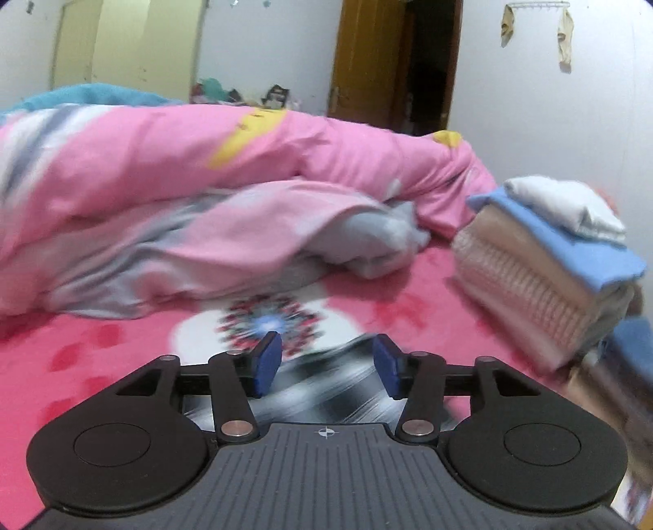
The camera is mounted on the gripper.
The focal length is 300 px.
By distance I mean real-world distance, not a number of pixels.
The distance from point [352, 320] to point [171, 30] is 2080 mm.
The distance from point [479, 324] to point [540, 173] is 1241 mm.
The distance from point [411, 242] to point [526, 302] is 194 mm.
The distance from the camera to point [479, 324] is 443 mm.
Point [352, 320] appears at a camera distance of 422 mm.
